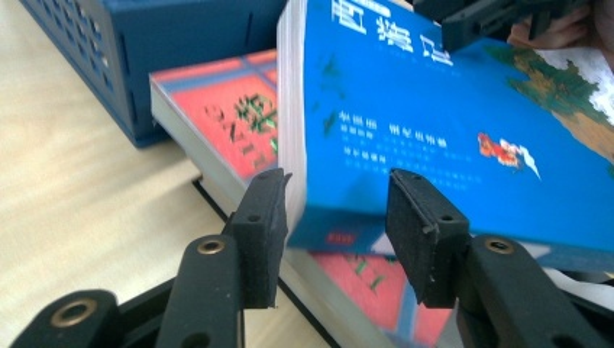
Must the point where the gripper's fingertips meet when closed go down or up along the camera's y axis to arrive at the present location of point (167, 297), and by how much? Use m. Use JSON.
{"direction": "down", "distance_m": 0.019}

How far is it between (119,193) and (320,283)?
14.0 cm

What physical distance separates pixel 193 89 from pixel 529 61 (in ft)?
0.803

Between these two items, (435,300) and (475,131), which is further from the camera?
(475,131)

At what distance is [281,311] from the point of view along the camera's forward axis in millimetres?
177

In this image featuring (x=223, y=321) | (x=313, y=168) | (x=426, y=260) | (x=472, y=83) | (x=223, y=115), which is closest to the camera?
(x=223, y=321)

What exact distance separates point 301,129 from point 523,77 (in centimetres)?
19.2

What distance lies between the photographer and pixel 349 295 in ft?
0.391

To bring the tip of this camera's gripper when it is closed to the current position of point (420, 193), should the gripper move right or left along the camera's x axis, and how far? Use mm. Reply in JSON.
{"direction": "right", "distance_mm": 19}

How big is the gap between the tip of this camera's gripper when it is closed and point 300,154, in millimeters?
20

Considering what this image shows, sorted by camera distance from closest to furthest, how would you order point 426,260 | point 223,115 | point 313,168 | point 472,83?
point 426,260, point 313,168, point 223,115, point 472,83

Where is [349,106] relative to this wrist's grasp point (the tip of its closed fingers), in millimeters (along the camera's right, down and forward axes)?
(9, -38, 27)

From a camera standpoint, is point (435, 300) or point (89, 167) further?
point (89, 167)

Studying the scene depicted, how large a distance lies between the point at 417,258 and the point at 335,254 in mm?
56

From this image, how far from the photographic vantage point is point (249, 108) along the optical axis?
0.157 metres

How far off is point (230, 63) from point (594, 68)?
10.42 inches

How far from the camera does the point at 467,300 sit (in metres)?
0.066

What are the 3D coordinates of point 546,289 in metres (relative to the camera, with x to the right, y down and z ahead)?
(0.041, 0.020, 0.053)

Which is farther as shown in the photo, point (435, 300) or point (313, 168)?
point (313, 168)

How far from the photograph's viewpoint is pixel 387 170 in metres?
0.114

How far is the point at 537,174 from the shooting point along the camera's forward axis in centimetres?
16.2

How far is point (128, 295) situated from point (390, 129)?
0.154 meters

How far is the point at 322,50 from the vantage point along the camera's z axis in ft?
0.516

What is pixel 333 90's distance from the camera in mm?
143

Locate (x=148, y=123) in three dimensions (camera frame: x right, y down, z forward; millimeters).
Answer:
(-107, -34, 211)

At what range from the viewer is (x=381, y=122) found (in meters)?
0.143

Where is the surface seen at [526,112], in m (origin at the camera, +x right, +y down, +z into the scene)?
(0.138, -0.039, 0.196)
